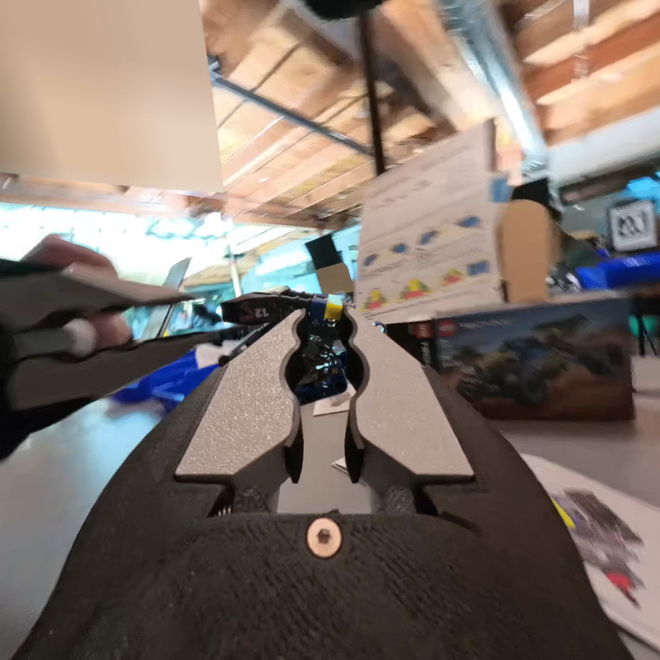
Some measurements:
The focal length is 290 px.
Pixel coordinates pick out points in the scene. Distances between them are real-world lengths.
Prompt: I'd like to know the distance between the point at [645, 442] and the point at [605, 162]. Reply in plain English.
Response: About 722 centimeters, straight-line.

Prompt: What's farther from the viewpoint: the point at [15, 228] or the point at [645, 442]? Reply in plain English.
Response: Probably the point at [15, 228].

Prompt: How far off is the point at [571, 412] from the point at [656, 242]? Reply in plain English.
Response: It comes to 245 centimeters.

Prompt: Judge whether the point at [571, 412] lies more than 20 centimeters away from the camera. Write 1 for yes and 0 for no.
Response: 1

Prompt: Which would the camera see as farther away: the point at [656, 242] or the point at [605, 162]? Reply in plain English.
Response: the point at [605, 162]

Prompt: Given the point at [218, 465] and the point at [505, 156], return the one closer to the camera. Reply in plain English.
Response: The point at [218, 465] is nearer the lens.

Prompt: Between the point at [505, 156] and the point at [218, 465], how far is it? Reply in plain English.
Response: About 650 centimeters, straight-line.

